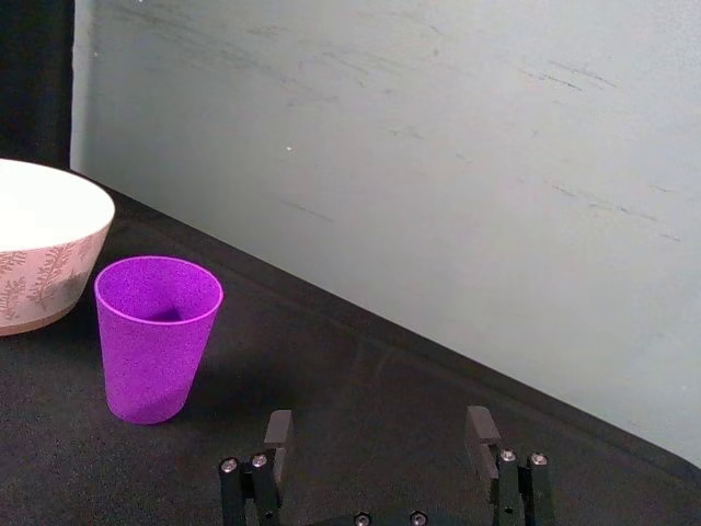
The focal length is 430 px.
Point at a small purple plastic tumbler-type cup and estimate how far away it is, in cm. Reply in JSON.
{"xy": [159, 301], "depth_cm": 26.4}
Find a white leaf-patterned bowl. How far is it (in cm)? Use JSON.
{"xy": [57, 214], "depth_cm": 33.0}
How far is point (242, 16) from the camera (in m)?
0.67
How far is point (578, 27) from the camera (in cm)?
54.5
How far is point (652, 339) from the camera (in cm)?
64.5
